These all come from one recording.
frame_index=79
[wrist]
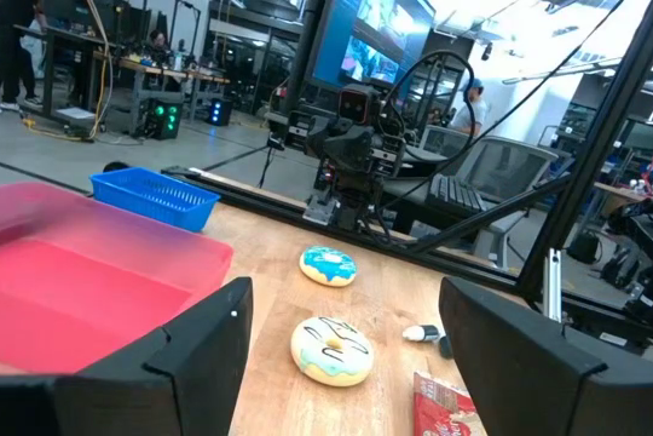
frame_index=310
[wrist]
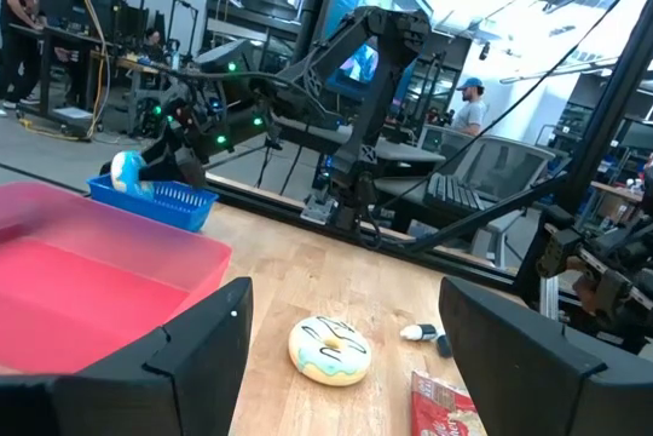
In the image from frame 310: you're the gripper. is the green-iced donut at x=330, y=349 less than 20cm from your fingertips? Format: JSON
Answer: {"answer": false}
